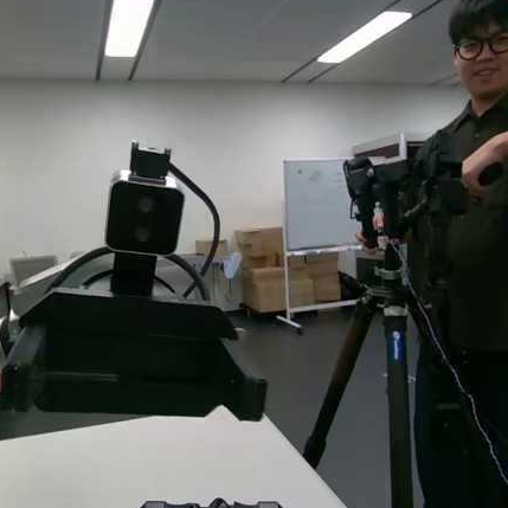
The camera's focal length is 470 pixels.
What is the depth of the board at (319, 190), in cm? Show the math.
True size ≈ 89.4 cm
Edge pixels: (318, 158), (322, 246)
Size in pixels = √((322 − 318)² + (246 − 158)²) = 88 px
Distance = focal length × true size ÷ size in pixels = 470 × 89.4 ÷ 88 = 477.5 cm
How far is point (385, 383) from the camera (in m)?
3.23
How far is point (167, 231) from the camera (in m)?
0.26
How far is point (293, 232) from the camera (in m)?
4.78
